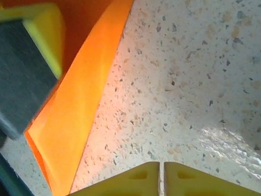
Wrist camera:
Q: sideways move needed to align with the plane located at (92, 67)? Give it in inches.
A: left 1.7 in
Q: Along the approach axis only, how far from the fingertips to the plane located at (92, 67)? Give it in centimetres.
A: 8.1 cm
